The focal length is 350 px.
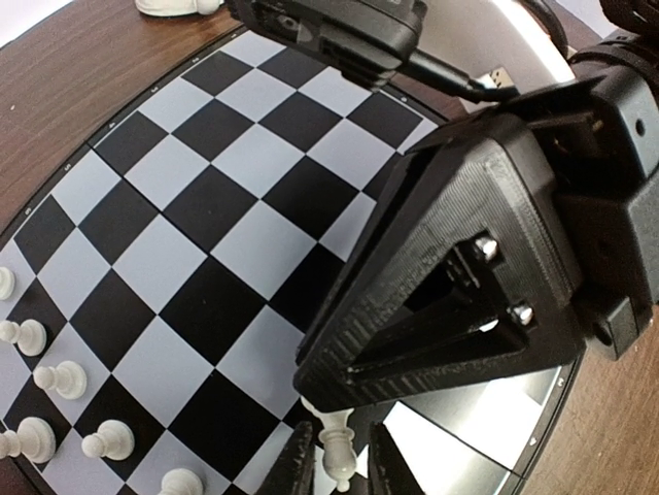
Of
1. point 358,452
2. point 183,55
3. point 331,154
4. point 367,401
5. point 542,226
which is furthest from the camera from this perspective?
point 183,55

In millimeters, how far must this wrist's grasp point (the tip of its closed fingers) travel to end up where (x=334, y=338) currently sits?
34

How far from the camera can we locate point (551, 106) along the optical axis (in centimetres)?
6.7

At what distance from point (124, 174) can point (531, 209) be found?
166 mm

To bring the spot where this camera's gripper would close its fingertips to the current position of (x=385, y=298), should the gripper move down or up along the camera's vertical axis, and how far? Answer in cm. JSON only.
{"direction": "up", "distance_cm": 4.3}

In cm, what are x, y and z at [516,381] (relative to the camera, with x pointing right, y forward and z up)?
(7.8, 13.3, -5.4)

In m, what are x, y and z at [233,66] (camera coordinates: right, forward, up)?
(-0.061, 0.174, 0.110)

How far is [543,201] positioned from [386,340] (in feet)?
0.209

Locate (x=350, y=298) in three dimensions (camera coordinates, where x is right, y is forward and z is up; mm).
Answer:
(3, 85, -10)

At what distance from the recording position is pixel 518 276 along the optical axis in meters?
0.072

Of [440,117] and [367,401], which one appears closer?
[367,401]

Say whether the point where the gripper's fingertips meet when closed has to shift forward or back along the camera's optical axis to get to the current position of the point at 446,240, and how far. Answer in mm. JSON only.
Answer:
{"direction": "back", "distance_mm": 21}

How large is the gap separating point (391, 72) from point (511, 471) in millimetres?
157

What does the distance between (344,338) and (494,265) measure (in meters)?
0.040

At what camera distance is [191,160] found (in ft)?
0.487

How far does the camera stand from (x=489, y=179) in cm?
6.4

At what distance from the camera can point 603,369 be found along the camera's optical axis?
15.6cm

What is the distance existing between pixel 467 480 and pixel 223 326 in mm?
117

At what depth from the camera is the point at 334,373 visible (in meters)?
0.088

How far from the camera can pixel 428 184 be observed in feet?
0.244

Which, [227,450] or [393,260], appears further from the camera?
[227,450]

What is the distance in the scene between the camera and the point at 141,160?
0.478ft

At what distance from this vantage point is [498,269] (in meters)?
0.072

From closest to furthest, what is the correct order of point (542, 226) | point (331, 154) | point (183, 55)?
point (542, 226), point (331, 154), point (183, 55)

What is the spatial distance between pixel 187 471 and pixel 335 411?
64 mm

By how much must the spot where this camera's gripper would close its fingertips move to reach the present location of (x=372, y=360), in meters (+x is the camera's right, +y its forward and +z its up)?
(0.009, 0.005, 0.023)
